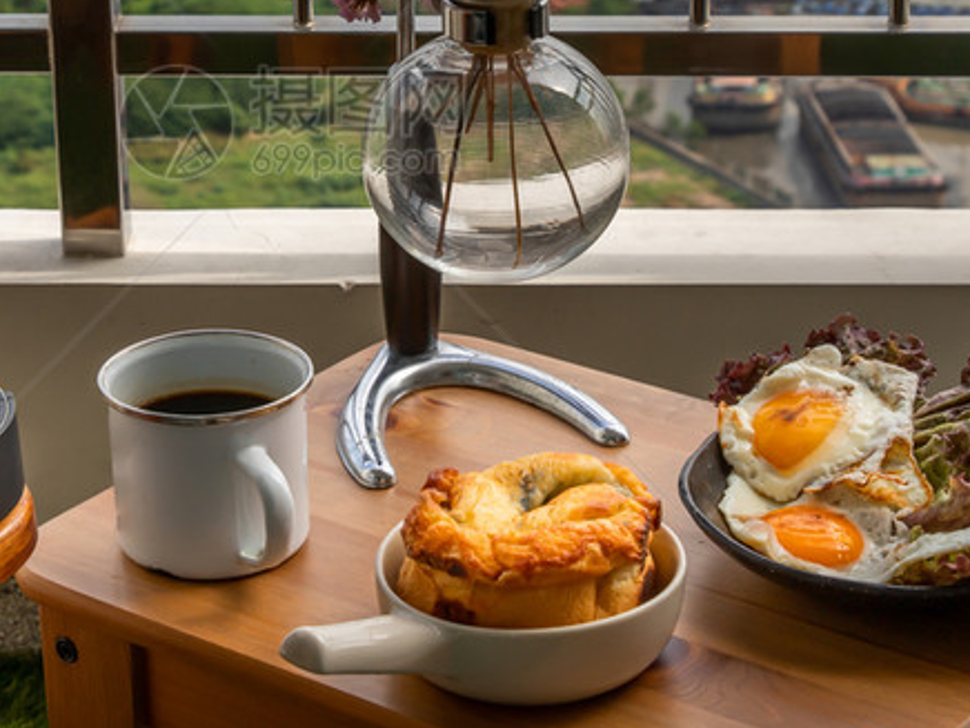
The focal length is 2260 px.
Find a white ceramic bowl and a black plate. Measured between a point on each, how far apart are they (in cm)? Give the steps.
White ceramic bowl: pixel (495, 651), depth ~ 86.4 cm
Black plate: pixel (715, 530), depth ~ 95.1 cm
Offset in the image plane ~ 10.5 cm
Depth offset = 95.1 - 86.4 = 8.7 cm
Straight-line distance = sqrt(offset in the image plane**2 + depth offset**2) = sqrt(10.5**2 + 8.7**2) = 13.6 cm
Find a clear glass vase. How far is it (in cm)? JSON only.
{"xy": [495, 143], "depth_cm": 105.8}
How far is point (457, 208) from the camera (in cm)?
106.9
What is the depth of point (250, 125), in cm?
152.0
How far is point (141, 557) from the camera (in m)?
0.979
